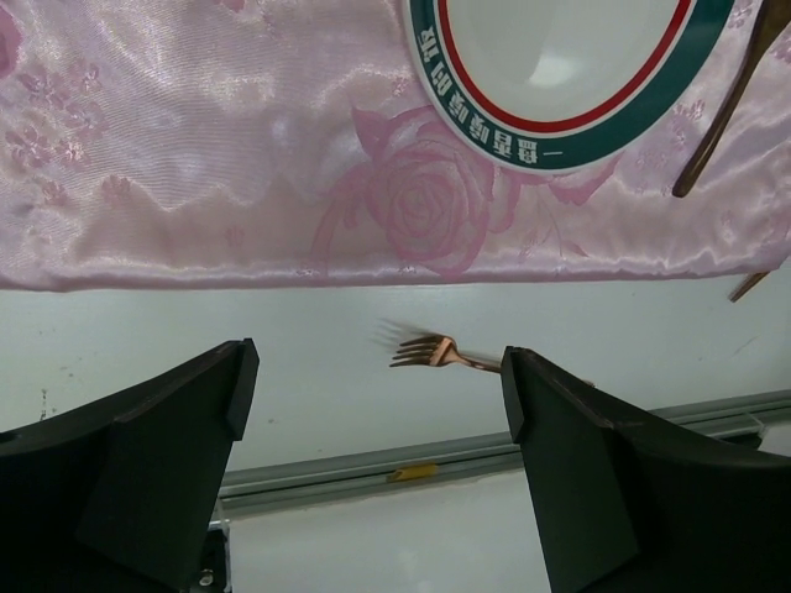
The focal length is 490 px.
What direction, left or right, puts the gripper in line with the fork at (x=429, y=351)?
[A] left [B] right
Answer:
B
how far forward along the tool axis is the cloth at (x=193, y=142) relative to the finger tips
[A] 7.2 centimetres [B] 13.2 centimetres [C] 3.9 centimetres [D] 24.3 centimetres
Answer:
B
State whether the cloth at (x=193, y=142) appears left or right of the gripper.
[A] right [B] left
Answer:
B
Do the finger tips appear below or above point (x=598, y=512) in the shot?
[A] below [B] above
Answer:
B
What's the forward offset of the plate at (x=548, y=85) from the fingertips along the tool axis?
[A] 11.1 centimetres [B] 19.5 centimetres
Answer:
B
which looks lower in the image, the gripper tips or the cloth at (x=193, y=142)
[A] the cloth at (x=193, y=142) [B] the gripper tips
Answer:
B
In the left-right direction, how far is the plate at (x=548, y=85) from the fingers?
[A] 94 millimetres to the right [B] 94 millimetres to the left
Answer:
A
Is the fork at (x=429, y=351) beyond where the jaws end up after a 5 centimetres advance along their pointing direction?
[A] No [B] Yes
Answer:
B
